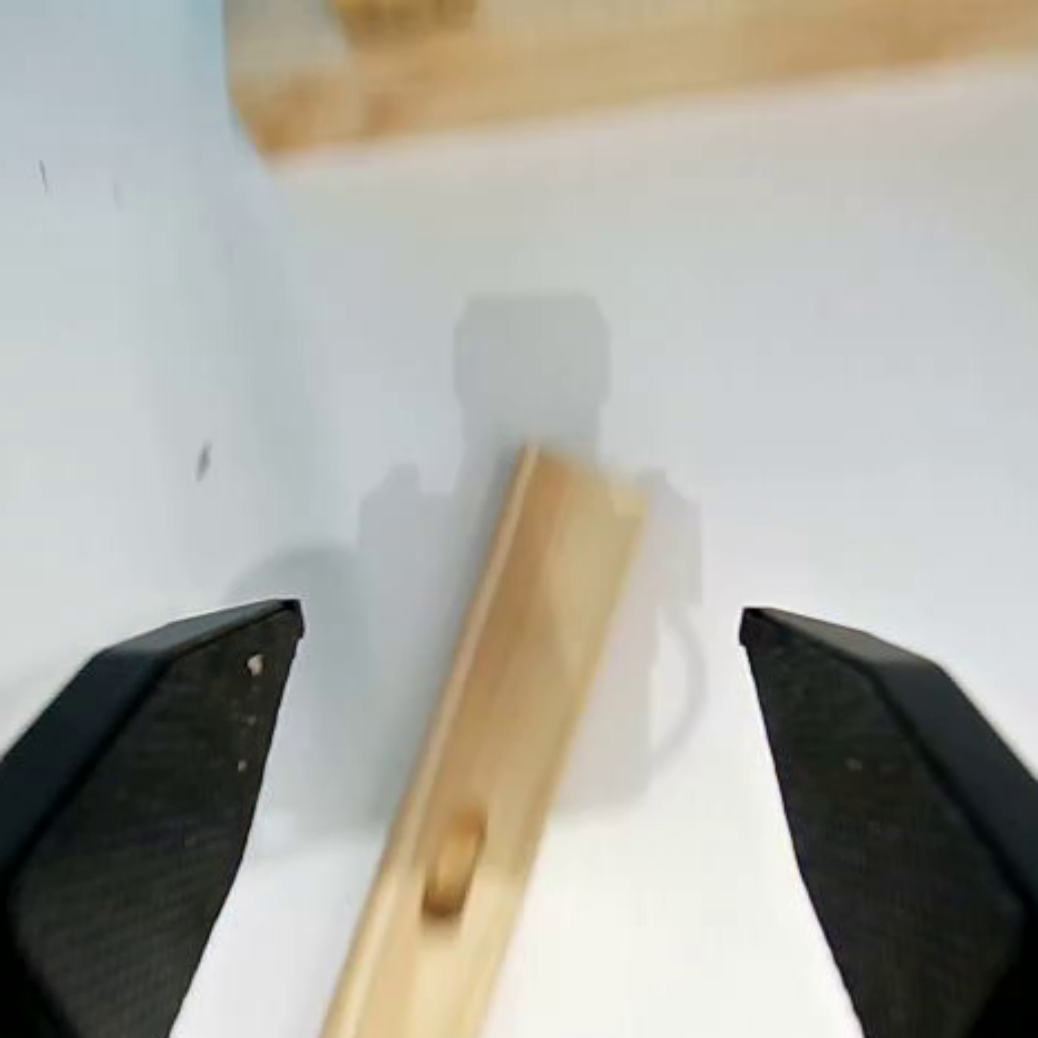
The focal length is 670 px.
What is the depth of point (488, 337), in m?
0.189
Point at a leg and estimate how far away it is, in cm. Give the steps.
Position in the image: (495, 736)
Endpoints: (422, 755), (553, 798)
Size in pixels = sqrt((553 - 422)^2 + (798 - 755)^2) = 138 px
Physical size ≈ 3.3 cm
Distance = focal length * physical size / size in pixels = 670 * 3.3 / 138 = 16.0 cm
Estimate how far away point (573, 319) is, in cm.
18.8
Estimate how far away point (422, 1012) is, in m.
0.156
